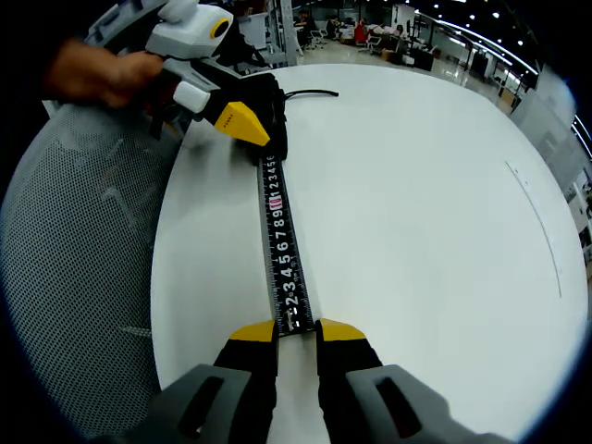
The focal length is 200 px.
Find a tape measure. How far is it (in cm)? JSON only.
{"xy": [290, 302], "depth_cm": 11.6}
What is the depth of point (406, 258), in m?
0.141
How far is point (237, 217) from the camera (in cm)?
17.2
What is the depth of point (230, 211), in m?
0.176
